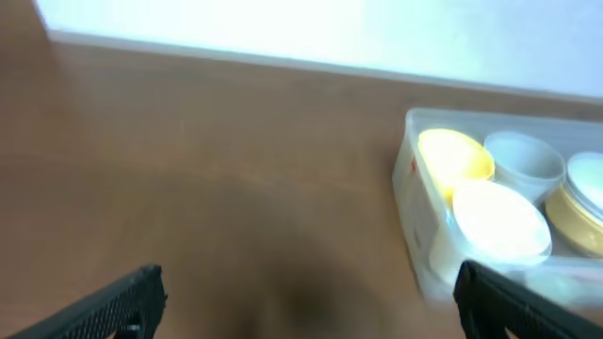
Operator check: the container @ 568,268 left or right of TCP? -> Right, as far as I can tell.
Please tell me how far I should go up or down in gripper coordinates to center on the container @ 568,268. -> The gripper should go 8.6cm down.
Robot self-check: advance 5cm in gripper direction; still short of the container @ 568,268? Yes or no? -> Yes.
